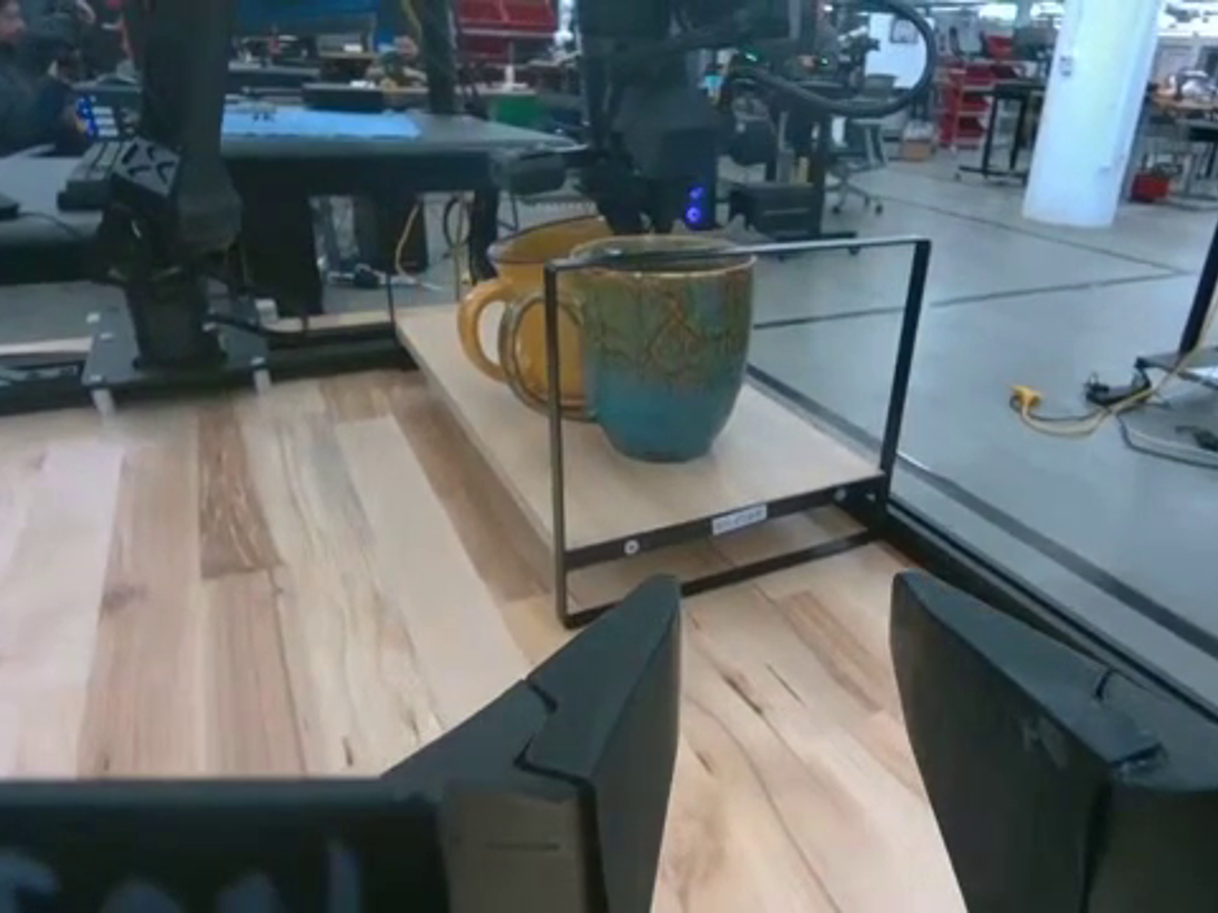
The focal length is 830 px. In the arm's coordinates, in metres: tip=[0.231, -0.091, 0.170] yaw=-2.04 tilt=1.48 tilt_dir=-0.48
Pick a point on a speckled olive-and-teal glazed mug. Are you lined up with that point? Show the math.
Speckled olive-and-teal glazed mug: at (663, 313)
Where the gripper would land if lowered straight down: below the picture
Error right in the picture ≈ -0.030 m
Error up in the picture ≈ 0.321 m
Picture right, in the arm's axes = (cos(yaw), sin(yaw)) = (cos(-2.04), sin(-2.04)) = (-0.452, -0.892)
Picture up, in the arm's axes = (-sin(yaw), cos(yaw)) = (0.892, -0.452)
Move = error right × picture right + error up × picture up = -0.030 × (-0.452, -0.892) + 0.321 × (0.892, -0.452) = (0.300, -0.118) m
Goal = tip + move = (0.231, -0.091) + (0.300, -0.118) = (0.531, -0.209) m
Length of the move = √(0.300² + (-0.118)²) = 0.322 m
Lined up (within 0.02 m)? 0.322 ≥ 0.02, so no
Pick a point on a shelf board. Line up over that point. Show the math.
Shelf board: at (775, 457)
Where the gripper would land if lowered straight down: below the picture
Error right in the picture ≈ 0.043 m
Error up in the picture ≈ 0.359 m
Picture right, in the arm's axes = (cos(yaw), sin(yaw)) = (cos(-2.04), sin(-2.04)) = (-0.452, -0.892)
Picture up, in the arm's axes = (-sin(yaw), cos(yaw)) = (0.892, -0.452)
Move = error right × picture right + error up × picture up = 0.043 × (-0.452, -0.892) + 0.359 × (0.892, -0.452) = (0.301, -0.201) m
Goal = tip + move = (0.231, -0.091) + (0.301, -0.201) = (0.532, -0.292) m
Length of the move = √(0.301² + (-0.201)²) = 0.362 m
Lined up already (within 0.02 m)? 0.362 ≥ 0.02, so no
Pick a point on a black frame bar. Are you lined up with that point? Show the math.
Black frame bar: at (861, 495)
Where the gripper would land if lowered straight down: below the picture
Error right in the picture ≈ 0.094 m
Error up in the picture ≈ 0.339 m
Picture right, in the arm's axes = (cos(yaw), sin(yaw)) = (cos(-2.04), sin(-2.04)) = (-0.452, -0.892)
Picture up, in the arm's axes = (-sin(yaw), cos(yaw)) = (0.892, -0.452)
Move = error right × picture right + error up × picture up = 0.094 × (-0.452, -0.892) + 0.339 × (0.892, -0.452) = (0.260, -0.237) m
Goal = tip + move = (0.231, -0.091) + (0.260, -0.237) = (0.491, -0.328) m
Length of the move = √(0.260² + (-0.237)²) = 0.352 m
Lined up (within 0.02 m)? 0.352 ≥ 0.02, so no
